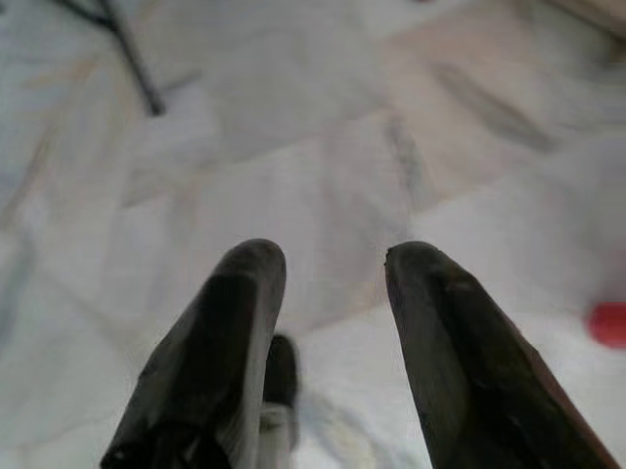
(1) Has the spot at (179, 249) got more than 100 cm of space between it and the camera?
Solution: No.
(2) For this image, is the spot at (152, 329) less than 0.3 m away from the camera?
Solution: No.
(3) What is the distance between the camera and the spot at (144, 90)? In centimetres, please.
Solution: 71.9 cm, roughly.
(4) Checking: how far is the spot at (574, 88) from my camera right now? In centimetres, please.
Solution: It's 80.1 cm away.
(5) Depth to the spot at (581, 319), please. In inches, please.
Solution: About 26.8 in from the camera.
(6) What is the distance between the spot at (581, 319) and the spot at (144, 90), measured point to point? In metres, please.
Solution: My estimate is 0.873 m.
